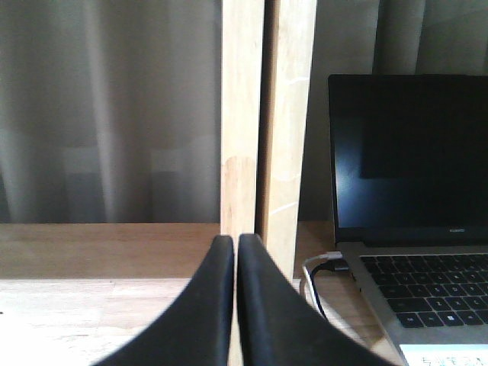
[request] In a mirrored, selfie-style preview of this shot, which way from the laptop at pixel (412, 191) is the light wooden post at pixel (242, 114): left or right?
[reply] Right.
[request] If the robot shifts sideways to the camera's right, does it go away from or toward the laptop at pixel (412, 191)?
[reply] Toward.
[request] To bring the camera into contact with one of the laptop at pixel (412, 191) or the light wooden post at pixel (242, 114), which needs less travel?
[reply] The light wooden post.
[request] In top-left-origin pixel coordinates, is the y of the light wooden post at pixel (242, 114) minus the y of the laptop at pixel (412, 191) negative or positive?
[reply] Negative.
